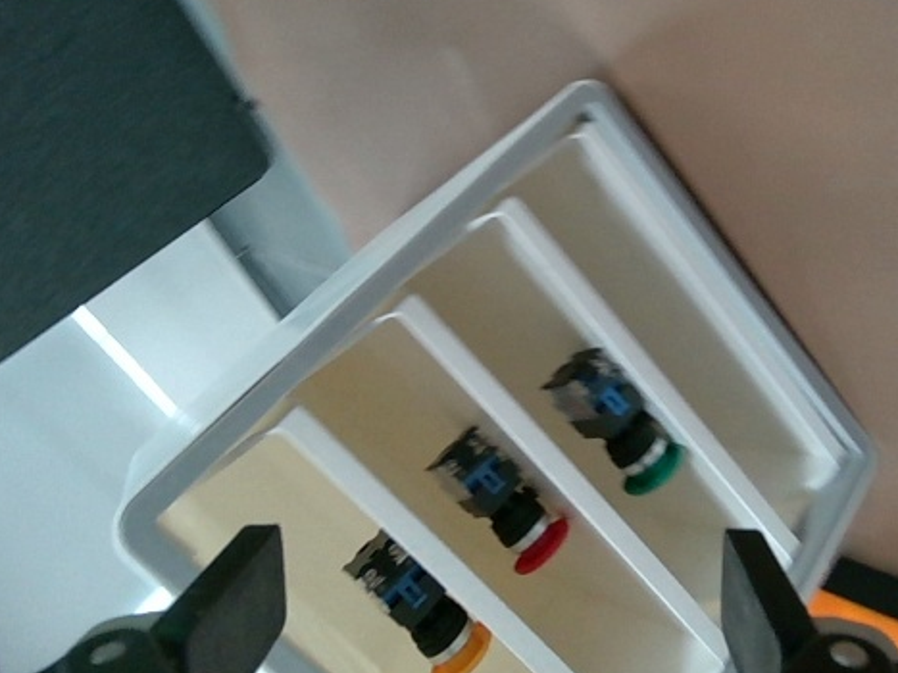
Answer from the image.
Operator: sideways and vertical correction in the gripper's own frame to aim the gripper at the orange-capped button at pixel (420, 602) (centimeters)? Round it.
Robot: Move 5 cm left and 11 cm down.
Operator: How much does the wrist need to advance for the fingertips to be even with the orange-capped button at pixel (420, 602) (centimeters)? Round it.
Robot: It's 19 cm.
